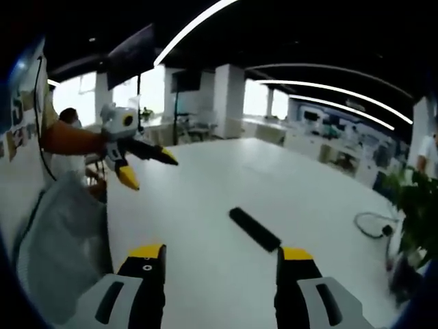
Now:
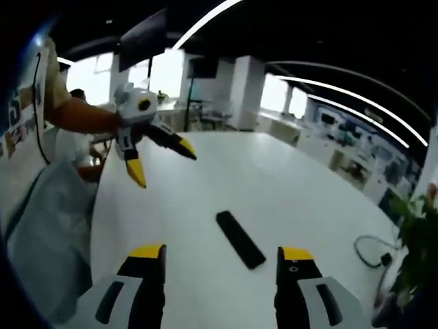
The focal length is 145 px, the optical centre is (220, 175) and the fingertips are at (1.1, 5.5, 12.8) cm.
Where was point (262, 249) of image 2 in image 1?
[275, 235]
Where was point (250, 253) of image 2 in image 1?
[267, 238]
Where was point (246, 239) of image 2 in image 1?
[260, 228]
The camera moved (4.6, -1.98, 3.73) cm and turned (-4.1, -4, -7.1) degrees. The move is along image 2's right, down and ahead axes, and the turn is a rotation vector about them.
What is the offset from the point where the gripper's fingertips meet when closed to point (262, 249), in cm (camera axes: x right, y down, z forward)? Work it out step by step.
Match in image 1: (275, 235)
Lens distortion: too large to triangulate
Depth ≈ 26.7 cm
Right of the camera ≈ 8.7 cm
Down from the camera ≈ 15.5 cm
From the fingertips = (right, down, depth) - fingertips = (8.7, 15.5, 26.7) - (1.1, 5.5, 12.8) = (7.6, 10.0, 13.9) cm
If I closed now, would that point be between the fingertips? no
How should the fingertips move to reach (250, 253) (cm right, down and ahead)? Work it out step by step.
Match in image 1: (267, 238)
Lens distortion: significant, but it mostly cancels in the depth
With the camera's turn undone = (267, 238) rotated by (4.1, 4, 7.1) degrees = (269, 233)
Disparity in y = 233 - 253 = -20 px
Pixels from centre = 233 - 175 = 58 px
Depth = (focal length · move down - pixels from centre · move ahead) / disparity = (145 · (-1.98) - 58 · 3.73) / (-20) = (-287.1 - 216.34) / (-20) = -503.44 / (-20) = 25.2 cm
Right of the camera ≈ 6.0 cm
Down from the camera ≈ 15.4 cm
From the fingertips = (right, down, depth) - fingertips = (6.0, 15.4, 25.2) - (1.1, 5.5, 12.8) = (4.9, 9.9, 12.4) cm
If I closed now, would that point be between the fingertips? no
